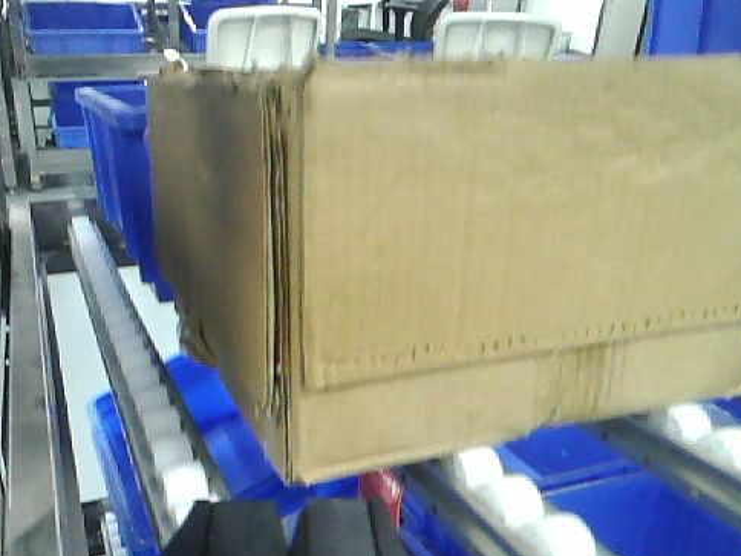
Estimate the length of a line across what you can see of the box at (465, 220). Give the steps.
True span ≈ 19.2 cm
Endpoints: (465, 63), (465, 448)
Span in pixels = 448 - 63 = 385 px
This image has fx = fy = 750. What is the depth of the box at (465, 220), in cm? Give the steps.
Distance = focal length · true span / span in pixels = 750 · 19.2 / 385 = 37.4 cm
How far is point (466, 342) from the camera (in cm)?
36.9
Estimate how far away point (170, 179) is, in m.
0.51
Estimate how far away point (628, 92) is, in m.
0.35
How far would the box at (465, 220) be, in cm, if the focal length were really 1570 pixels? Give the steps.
Distance = focal length · true span / span in pixels = 1570 · 19.2 / 385 = 78.3 cm
